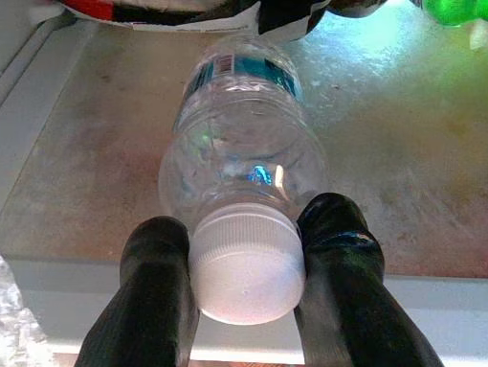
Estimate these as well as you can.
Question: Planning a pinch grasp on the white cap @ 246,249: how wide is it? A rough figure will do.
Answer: 1 inch

